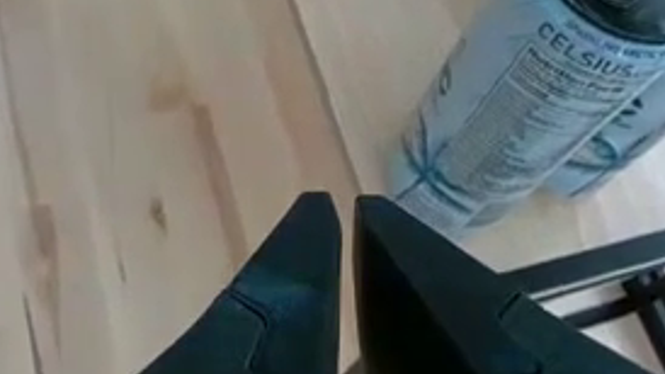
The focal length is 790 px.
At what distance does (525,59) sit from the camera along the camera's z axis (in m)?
0.238

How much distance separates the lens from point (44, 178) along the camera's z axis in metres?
0.468

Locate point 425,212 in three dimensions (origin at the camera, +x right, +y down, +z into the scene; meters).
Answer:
(0.038, 0.010, 0.335)

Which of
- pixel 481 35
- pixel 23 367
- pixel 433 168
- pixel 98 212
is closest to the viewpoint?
pixel 481 35

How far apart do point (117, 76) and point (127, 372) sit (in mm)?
187

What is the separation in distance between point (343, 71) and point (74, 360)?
8.55 inches

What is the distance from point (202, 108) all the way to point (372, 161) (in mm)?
188

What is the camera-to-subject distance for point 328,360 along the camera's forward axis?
0.071 metres

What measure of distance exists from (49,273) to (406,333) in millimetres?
405

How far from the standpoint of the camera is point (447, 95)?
0.934 feet

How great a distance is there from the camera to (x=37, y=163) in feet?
1.542

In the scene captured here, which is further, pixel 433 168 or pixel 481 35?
pixel 433 168

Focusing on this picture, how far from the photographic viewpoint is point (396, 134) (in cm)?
36.2

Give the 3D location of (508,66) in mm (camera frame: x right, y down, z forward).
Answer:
(54, -38, 246)

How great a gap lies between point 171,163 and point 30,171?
84mm

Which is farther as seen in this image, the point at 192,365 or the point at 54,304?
the point at 54,304

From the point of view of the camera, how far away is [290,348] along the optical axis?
66 mm

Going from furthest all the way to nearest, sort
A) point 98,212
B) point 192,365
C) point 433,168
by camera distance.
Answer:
point 98,212
point 433,168
point 192,365

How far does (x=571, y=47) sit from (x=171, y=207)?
0.308 metres

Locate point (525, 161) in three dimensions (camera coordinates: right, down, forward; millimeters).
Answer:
(67, -10, 282)

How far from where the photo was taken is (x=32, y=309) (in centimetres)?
43.8

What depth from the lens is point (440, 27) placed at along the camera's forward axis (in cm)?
39.2

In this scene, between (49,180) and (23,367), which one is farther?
(49,180)
